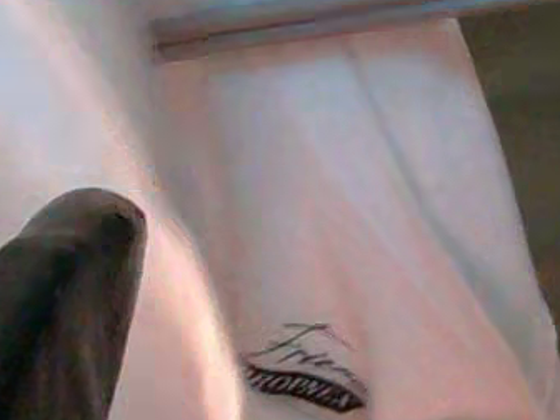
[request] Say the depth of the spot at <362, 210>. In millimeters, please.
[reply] Around 233 millimeters.
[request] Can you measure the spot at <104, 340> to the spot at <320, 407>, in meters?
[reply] That's roughly 0.195 meters.
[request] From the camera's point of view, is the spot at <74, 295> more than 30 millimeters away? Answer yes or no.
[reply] Yes
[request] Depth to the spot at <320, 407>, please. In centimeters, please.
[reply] 26.1 centimeters, roughly.
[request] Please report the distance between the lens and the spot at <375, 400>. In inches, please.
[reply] Roughly 10.4 inches from the viewpoint.
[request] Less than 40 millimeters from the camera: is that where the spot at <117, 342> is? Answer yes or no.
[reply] No
